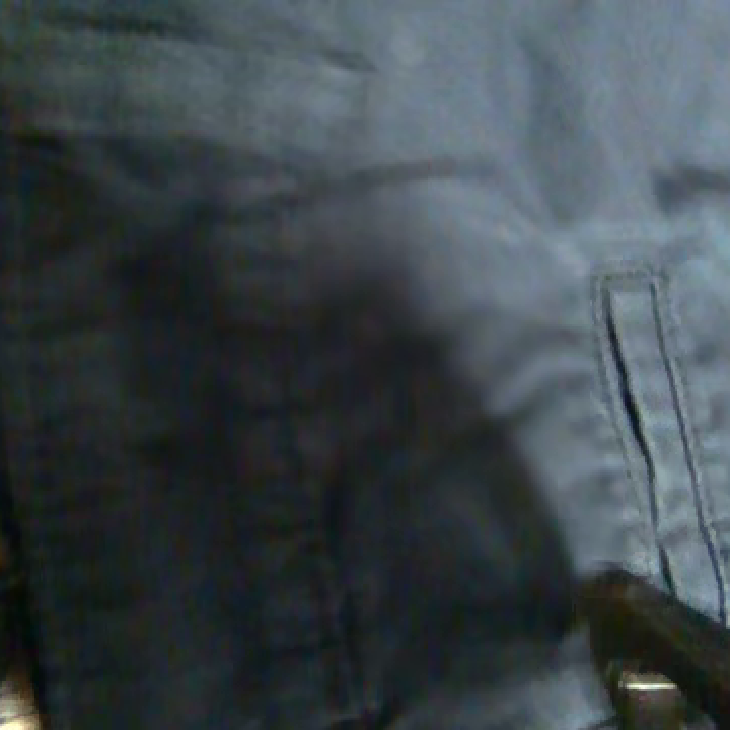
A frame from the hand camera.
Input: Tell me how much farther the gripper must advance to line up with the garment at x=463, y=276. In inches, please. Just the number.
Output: 2.5
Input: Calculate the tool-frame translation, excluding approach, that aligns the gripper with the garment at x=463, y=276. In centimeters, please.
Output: right: 3.5 and up: 2.8
